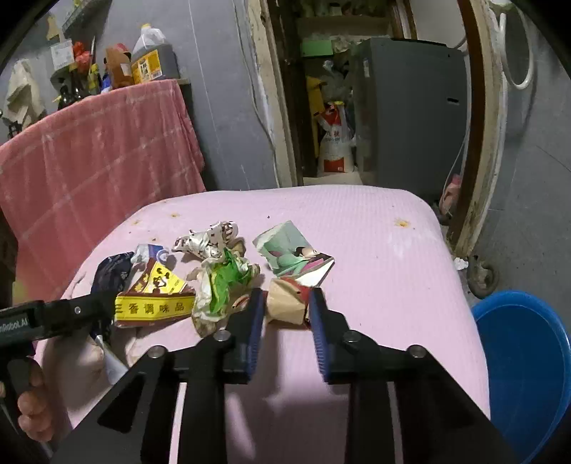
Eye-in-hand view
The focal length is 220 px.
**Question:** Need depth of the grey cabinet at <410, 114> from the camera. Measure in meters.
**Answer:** 0.709 m, roughly.

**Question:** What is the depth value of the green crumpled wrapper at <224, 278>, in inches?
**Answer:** 5.4 in from the camera.

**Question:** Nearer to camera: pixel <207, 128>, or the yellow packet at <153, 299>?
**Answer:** The yellow packet at <153, 299> sits closer.

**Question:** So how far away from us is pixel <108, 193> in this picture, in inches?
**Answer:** 11.6 in or so.

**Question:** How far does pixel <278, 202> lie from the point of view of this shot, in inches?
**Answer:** Looks like 10.1 in.

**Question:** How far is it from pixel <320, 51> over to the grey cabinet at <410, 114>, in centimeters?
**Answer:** It's about 91.6 cm.

